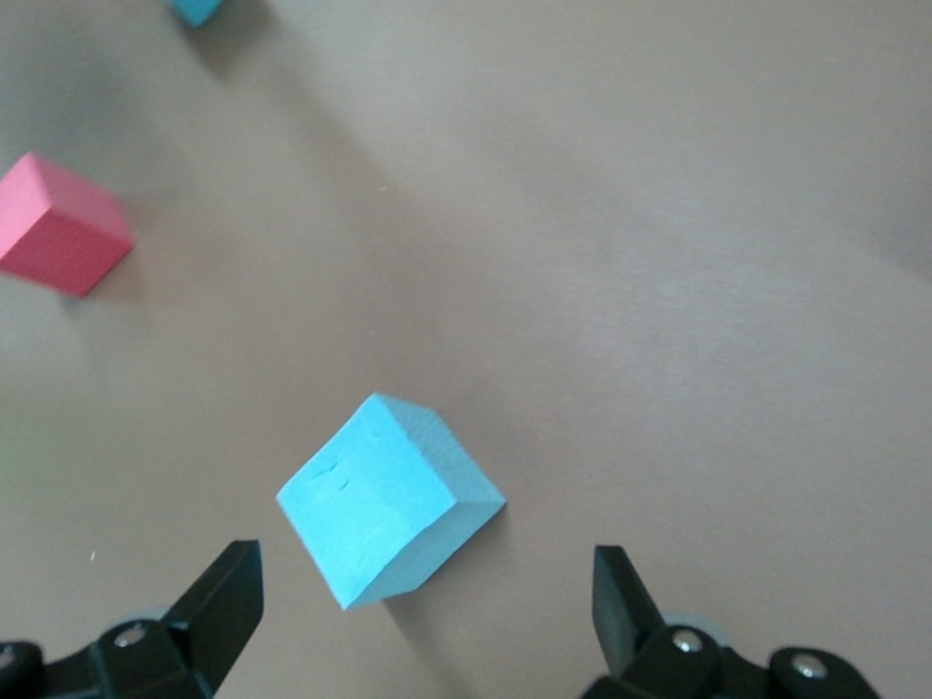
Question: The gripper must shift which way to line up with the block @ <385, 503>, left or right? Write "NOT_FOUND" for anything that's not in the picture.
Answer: left

